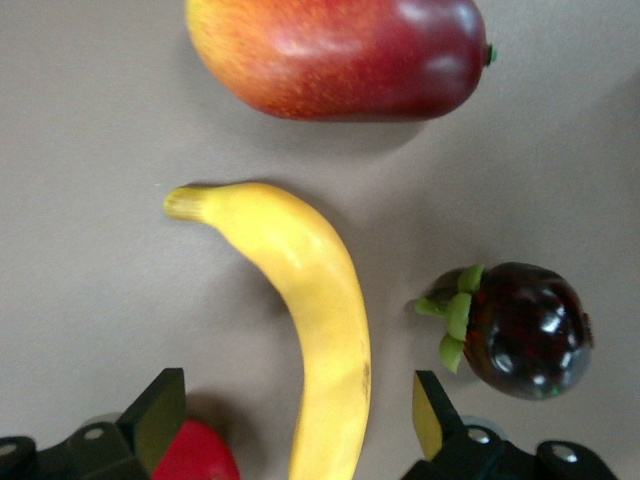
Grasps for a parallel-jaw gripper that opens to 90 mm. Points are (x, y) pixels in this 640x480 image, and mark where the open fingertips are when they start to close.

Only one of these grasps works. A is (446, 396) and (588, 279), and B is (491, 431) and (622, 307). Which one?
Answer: A

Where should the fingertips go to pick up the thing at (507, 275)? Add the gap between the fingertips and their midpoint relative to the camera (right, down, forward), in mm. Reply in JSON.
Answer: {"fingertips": [[436, 386], [568, 256]], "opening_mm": 89, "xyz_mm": [87, 39, 189]}

